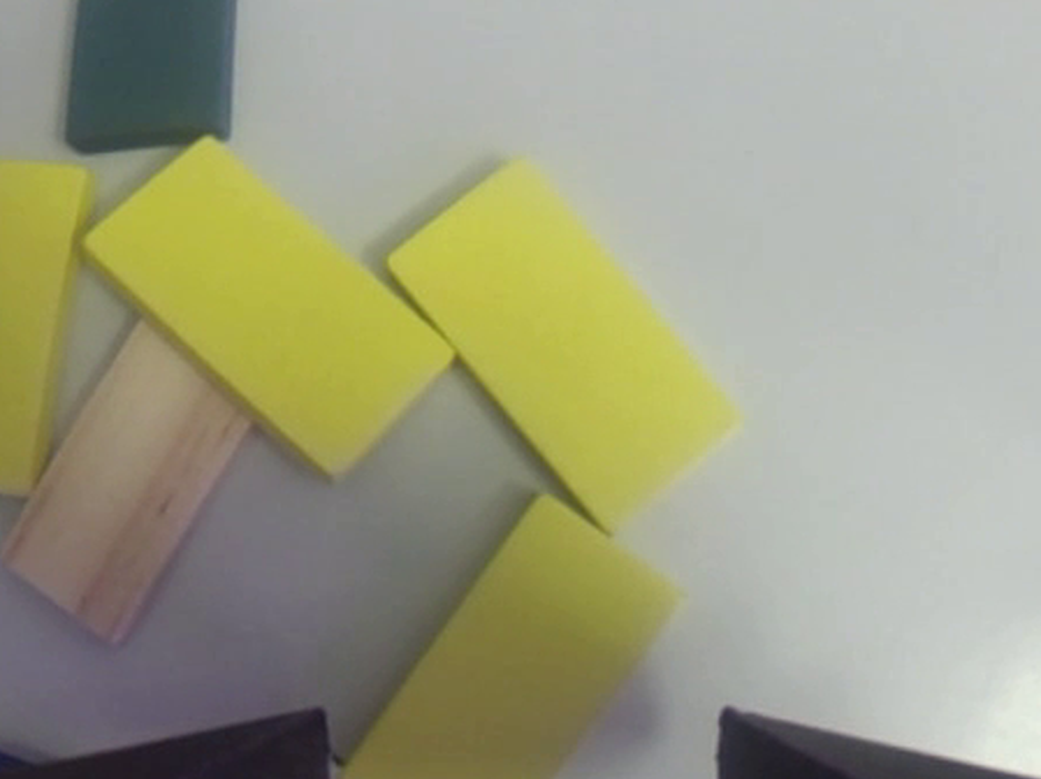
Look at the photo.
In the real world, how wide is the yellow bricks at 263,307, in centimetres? 2.1 cm
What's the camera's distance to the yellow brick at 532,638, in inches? 4.8 in
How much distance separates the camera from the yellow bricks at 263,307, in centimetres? 11.8 cm
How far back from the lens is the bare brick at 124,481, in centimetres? 12.0 cm
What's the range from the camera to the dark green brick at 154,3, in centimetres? 12.1 cm
